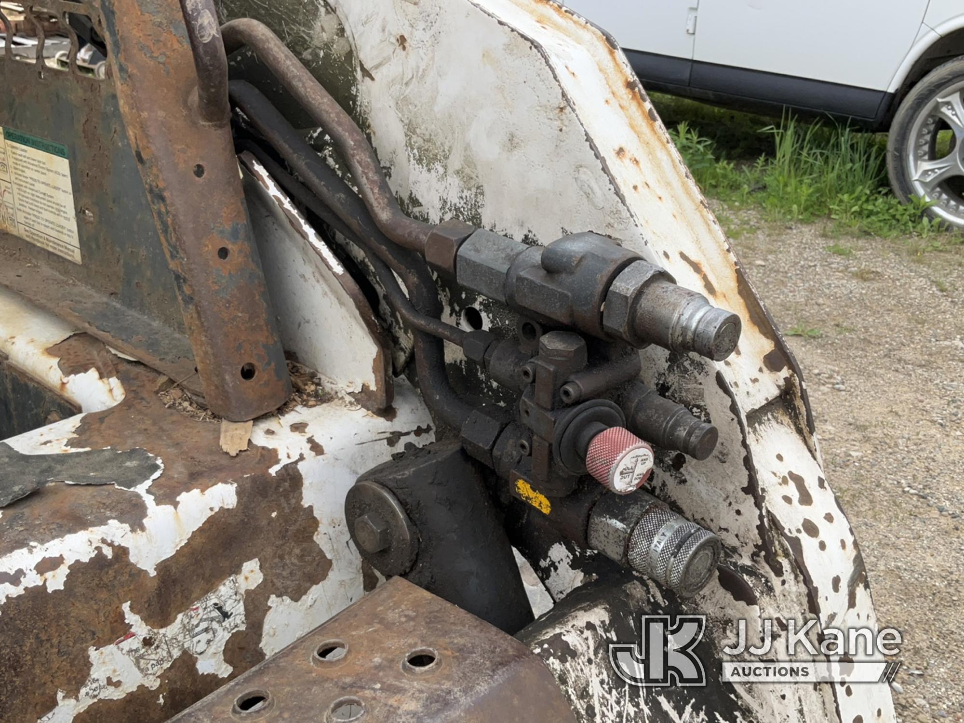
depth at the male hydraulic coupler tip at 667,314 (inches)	29
